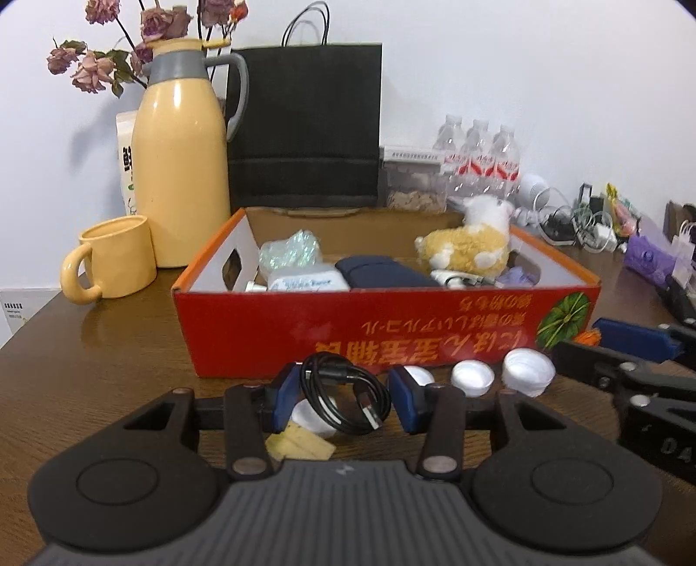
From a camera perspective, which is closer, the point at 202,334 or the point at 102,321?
the point at 202,334

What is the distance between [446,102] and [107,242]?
2.074ft

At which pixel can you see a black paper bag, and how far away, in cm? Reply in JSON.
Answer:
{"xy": [305, 126], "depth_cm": 47.1}

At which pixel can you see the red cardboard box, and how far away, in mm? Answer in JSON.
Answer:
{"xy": [348, 331], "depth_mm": 200}

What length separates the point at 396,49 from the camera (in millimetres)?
504

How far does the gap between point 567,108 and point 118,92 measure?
3.055ft

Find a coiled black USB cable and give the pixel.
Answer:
(344, 398)

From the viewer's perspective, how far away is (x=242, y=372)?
21.1 centimetres

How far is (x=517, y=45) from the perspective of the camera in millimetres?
492

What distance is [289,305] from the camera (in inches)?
7.35

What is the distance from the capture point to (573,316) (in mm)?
221

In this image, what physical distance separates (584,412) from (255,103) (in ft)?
1.891

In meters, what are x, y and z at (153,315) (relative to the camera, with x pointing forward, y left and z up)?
(0.287, 0.194, -0.025)

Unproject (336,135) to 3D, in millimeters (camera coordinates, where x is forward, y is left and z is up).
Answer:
(478, 15, 248)

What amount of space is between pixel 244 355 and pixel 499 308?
17.5 centimetres

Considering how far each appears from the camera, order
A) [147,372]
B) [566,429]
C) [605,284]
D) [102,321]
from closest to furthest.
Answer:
[566,429]
[147,372]
[102,321]
[605,284]

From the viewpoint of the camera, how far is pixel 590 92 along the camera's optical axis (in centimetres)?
53.2

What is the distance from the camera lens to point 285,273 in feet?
0.889

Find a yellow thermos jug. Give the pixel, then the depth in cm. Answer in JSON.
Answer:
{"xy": [183, 165], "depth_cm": 34.4}

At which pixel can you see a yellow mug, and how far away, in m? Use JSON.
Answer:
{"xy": [113, 261], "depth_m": 0.296}

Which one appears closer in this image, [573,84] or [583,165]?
[573,84]

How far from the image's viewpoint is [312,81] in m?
0.439
